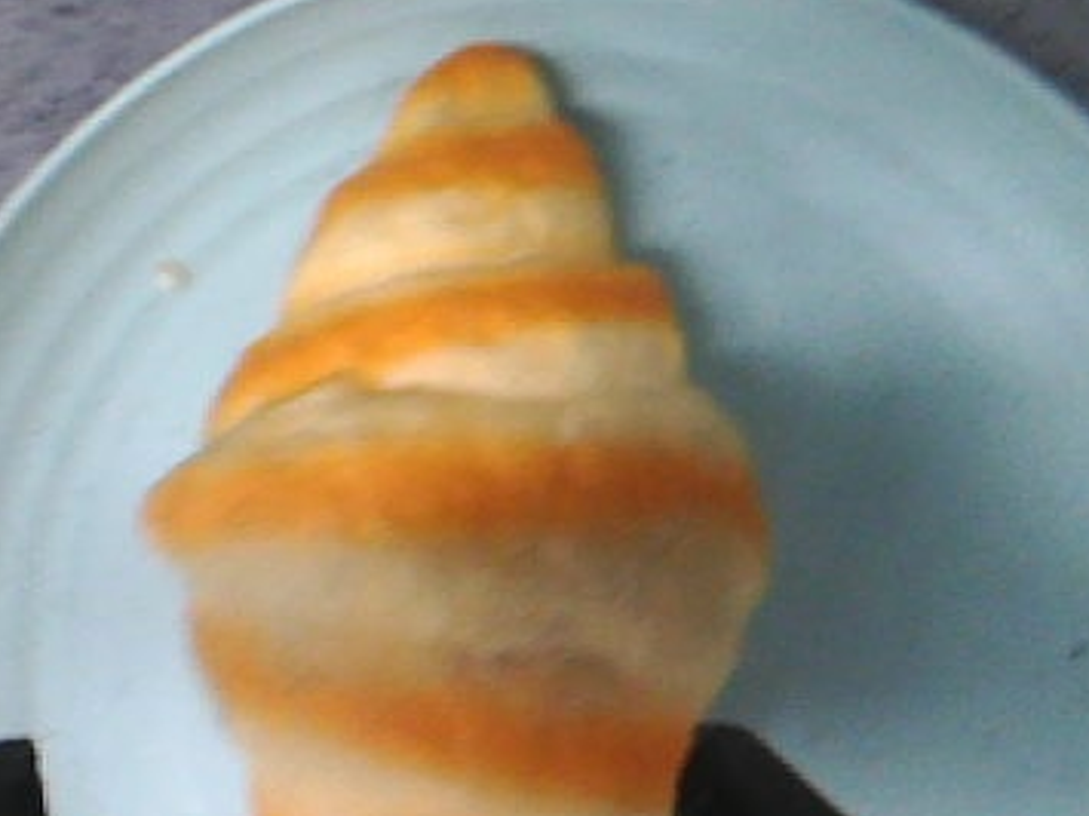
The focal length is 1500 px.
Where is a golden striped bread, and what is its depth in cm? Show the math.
Location: (461, 523)
Edge pixels: (232, 719), (766, 525)
Apparent size = sqrt((766 - 232)^2 + (719 - 525)^2) = 568 px
Real size ≈ 7.7 cm
Depth = focal length * real size / apparent size = 1500 * 7.7 / 568 = 20.3 cm
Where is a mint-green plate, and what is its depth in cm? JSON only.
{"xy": [1047, 639], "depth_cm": 22.2}
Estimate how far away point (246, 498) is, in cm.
19.3
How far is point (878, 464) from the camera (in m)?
0.227
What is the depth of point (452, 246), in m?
0.203
